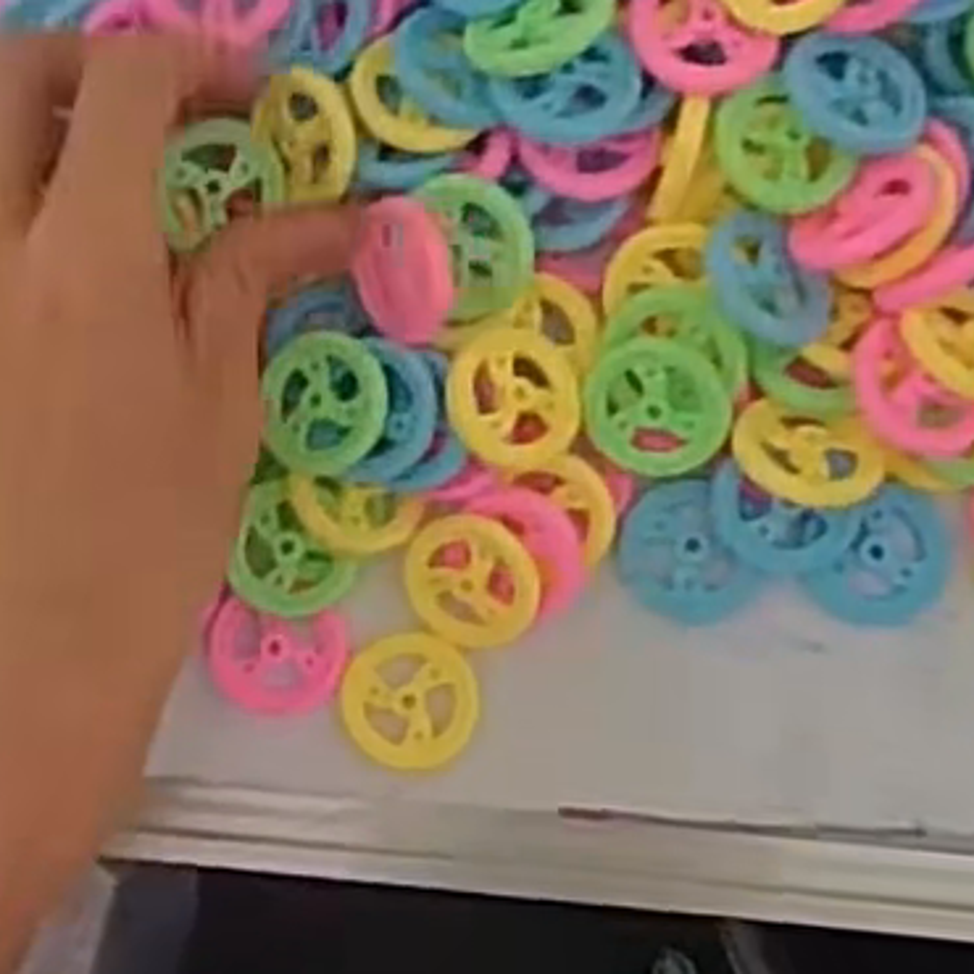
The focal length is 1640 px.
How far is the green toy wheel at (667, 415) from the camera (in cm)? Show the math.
Endpoints: (584, 406), (733, 406)
Actual span ≈ 3.1 cm
Span in pixels = 733 - 584 = 149 px
Distance = focal length · actual span / span in pixels = 1640 · 3.1 / 149 = 34.1 cm
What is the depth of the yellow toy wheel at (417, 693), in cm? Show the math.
Endpoints: (337, 701), (480, 701)
Actual span ≈ 3.1 cm
Span in pixels = 480 - 337 = 143 px
Distance = focal length · actual span / span in pixels = 1640 · 3.1 / 143 = 35.6 cm
